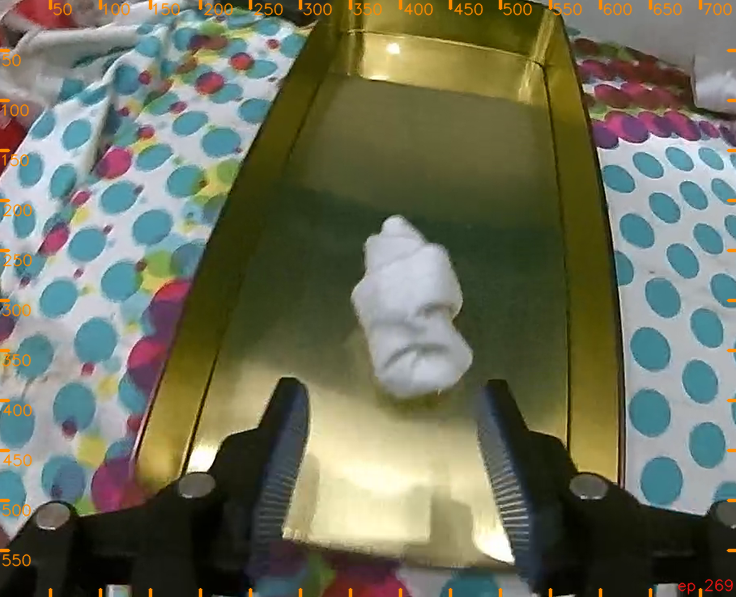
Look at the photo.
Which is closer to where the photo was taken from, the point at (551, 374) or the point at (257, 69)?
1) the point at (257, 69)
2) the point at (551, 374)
2
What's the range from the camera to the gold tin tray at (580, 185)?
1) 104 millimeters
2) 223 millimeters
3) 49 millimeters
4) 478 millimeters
2
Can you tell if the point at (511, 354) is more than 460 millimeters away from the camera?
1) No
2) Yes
1
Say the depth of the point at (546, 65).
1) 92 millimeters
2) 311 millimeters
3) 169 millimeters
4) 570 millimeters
2
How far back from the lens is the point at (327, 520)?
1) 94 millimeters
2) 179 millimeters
2
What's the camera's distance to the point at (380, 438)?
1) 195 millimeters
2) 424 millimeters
1
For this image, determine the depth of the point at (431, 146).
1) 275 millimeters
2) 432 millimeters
1
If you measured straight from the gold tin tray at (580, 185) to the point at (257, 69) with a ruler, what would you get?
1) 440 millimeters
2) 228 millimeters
2
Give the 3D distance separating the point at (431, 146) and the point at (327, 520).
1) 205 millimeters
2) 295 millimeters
1
